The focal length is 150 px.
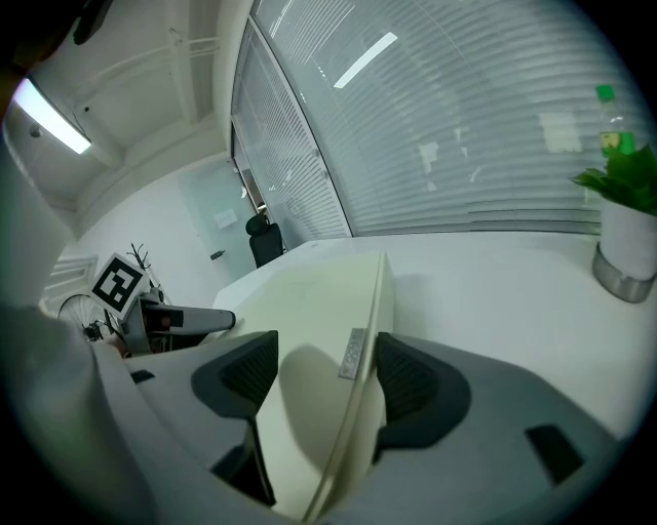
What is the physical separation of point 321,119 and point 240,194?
195.4 centimetres

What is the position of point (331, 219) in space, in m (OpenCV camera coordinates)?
(0.006, -0.185, 0.746)

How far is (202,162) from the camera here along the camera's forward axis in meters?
1.65

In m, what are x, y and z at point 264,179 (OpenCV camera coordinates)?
(-0.568, -0.676, 1.206)

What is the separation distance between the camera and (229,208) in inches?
73.52

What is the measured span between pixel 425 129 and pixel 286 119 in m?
0.67

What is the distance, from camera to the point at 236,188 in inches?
74.69

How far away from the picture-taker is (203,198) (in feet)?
5.56

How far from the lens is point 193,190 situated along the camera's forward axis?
1.62 m

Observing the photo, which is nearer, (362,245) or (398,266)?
(398,266)

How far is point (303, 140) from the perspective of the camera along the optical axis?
599mm

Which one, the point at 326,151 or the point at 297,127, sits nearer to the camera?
the point at 326,151

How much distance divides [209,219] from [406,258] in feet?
7.68

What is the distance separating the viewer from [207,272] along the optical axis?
1.76 m

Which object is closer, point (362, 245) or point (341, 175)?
point (362, 245)

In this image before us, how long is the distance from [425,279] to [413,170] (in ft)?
0.94

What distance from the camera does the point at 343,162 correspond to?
505mm

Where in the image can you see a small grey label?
(353, 355)
